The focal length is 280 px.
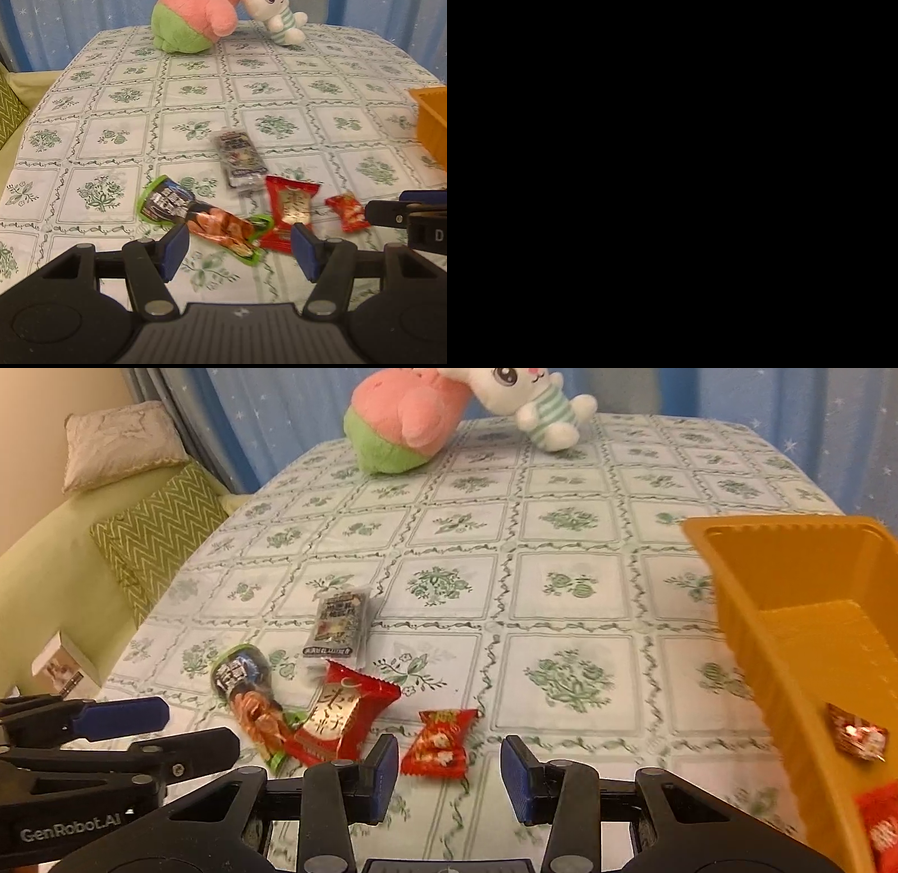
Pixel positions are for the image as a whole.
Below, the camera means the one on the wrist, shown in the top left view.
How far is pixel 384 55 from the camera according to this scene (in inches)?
20.17

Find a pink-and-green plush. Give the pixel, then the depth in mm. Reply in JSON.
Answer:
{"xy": [193, 17], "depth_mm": 391}

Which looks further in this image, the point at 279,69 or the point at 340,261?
the point at 279,69

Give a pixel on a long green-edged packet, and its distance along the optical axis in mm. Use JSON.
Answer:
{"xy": [208, 221], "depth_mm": 214}

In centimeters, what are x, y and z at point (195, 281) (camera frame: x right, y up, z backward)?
(-2.2, -7.6, -20.4)

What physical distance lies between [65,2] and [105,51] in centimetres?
53.6

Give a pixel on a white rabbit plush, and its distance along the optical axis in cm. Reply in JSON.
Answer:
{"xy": [275, 8], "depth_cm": 43.3}

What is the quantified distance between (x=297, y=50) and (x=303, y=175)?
0.330 m

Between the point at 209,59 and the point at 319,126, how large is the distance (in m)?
0.234

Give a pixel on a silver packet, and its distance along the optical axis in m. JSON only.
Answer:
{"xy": [241, 157], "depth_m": 0.265}

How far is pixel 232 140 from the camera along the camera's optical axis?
0.280m

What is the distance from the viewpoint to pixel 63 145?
0.986 ft

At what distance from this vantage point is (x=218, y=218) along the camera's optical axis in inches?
8.39

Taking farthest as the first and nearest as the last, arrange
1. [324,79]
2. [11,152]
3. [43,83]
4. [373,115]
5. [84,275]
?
1. [43,83]
2. [11,152]
3. [324,79]
4. [373,115]
5. [84,275]

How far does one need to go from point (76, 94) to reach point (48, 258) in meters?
0.271

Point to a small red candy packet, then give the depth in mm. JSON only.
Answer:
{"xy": [348, 213], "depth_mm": 223}

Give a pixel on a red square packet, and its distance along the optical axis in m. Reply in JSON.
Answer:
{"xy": [292, 210], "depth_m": 0.214}

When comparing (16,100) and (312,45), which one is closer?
(312,45)

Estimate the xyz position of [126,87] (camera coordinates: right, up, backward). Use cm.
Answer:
(-14.6, 13.8, -38.3)

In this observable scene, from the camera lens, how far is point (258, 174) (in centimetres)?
25.3

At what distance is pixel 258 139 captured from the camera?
0.314 metres

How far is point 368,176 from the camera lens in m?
0.274

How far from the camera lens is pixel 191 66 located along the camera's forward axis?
42.9 centimetres
